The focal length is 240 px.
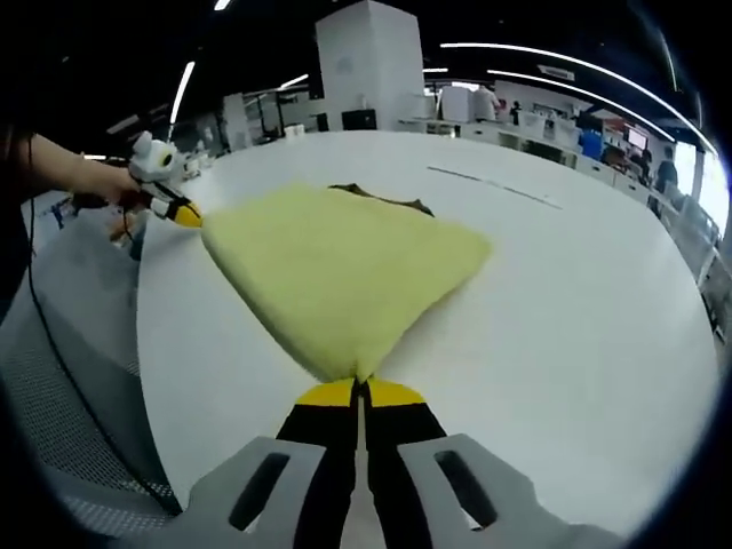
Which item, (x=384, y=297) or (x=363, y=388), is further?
(x=384, y=297)

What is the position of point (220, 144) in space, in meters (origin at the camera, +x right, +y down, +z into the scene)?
(-3.479, -3.228, 4.595)

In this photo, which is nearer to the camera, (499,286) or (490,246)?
(499,286)

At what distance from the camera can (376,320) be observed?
15.5 cm

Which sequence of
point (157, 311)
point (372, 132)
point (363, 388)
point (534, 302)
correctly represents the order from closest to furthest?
point (363, 388) < point (534, 302) < point (157, 311) < point (372, 132)

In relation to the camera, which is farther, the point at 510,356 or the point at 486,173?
the point at 486,173

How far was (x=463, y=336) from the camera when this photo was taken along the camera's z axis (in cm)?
14.9

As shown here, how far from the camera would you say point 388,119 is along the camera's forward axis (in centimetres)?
247.8

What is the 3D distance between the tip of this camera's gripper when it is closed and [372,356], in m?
0.012

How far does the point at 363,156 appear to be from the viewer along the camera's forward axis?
23.97 inches

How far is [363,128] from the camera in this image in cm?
248.5

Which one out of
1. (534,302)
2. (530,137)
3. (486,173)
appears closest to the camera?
(534,302)

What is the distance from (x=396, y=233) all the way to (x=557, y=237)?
217mm

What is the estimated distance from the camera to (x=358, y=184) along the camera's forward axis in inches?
16.03

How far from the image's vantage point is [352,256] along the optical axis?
0.215 metres

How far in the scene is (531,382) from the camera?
0.367ft

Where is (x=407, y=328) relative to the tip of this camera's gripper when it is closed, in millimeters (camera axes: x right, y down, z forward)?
(20, -19, 32)

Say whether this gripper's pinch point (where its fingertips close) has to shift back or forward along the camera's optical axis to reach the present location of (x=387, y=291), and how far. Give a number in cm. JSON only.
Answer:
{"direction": "forward", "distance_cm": 4.8}

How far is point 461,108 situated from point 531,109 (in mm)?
4354

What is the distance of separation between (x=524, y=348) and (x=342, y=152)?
721 millimetres

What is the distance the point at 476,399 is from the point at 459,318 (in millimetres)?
63

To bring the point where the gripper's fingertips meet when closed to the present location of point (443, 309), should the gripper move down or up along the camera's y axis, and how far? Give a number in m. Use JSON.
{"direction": "up", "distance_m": 0.030}

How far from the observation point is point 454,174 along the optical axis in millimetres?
432

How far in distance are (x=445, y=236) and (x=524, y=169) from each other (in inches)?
19.49

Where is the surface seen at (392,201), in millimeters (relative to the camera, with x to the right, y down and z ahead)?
(43, -100, 317)

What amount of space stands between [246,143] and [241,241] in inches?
250.02

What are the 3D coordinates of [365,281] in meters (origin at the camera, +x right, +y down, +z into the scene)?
(0.003, 0.005, 0.186)
